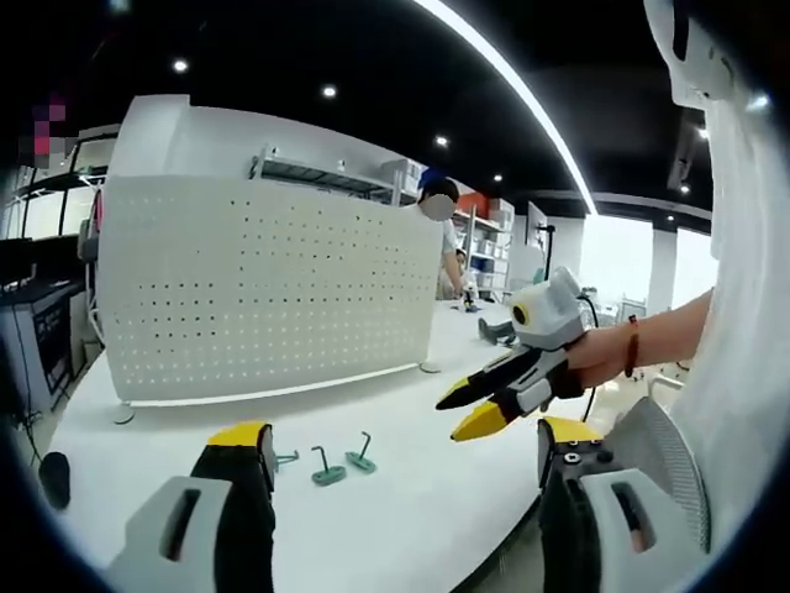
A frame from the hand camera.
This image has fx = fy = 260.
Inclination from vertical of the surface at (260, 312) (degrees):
1
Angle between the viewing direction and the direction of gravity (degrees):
82
